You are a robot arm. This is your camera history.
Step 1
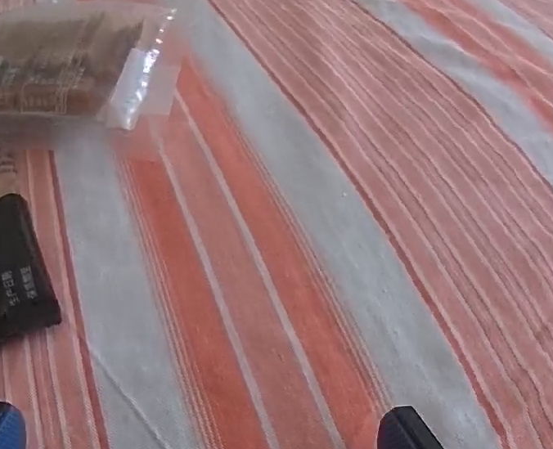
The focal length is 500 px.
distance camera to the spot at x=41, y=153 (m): 0.211
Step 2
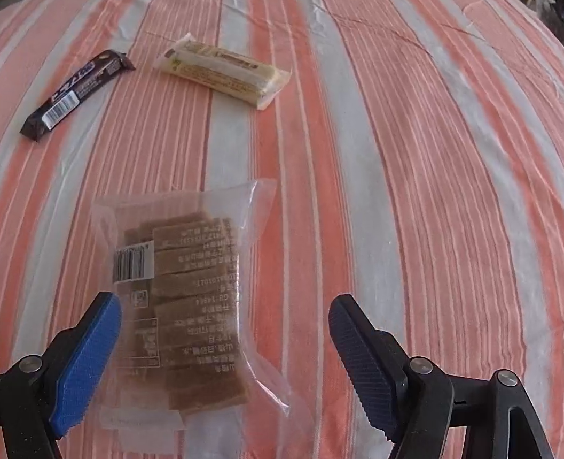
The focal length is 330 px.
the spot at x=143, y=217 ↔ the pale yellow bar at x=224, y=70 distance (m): 0.116
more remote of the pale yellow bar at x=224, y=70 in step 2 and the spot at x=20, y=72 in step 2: spot at x=20, y=72 in step 2
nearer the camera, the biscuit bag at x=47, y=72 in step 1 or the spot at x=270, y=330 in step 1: spot at x=270, y=330 in step 1
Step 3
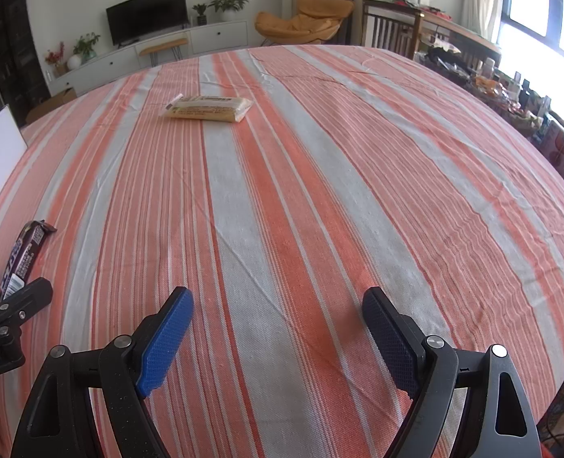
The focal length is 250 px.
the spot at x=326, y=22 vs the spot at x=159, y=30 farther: spot at x=159, y=30
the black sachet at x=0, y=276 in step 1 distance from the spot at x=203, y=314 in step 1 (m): 0.074
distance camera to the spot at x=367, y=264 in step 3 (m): 0.133
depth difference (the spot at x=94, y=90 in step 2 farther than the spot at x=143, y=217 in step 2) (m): 0.040
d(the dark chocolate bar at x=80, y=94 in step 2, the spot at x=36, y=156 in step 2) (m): 0.060
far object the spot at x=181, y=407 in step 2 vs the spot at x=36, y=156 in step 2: spot at x=36, y=156 in step 2
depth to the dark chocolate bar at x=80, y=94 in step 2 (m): 0.205
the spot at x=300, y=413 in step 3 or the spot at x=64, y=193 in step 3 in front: spot at x=300, y=413 in step 3
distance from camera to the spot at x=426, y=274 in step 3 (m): 0.127
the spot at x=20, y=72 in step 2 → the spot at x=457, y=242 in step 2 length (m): 0.421
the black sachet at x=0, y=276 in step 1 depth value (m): 0.158
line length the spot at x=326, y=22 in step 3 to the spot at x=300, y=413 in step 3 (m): 2.023
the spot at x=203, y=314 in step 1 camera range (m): 0.158
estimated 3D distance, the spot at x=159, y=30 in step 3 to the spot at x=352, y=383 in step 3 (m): 3.006
